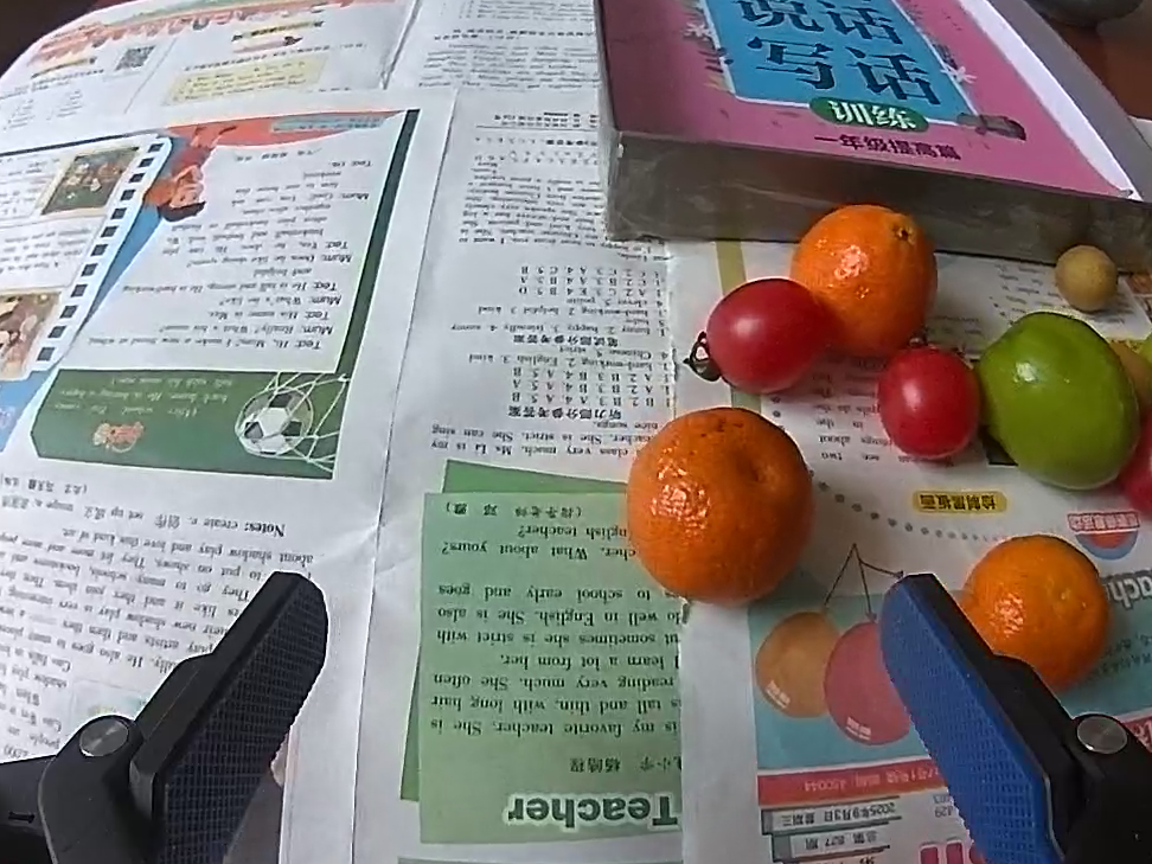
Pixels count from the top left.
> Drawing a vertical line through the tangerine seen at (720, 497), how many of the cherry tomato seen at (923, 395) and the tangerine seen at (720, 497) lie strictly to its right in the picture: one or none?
one
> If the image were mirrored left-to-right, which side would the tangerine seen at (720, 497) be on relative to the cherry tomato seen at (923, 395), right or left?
right
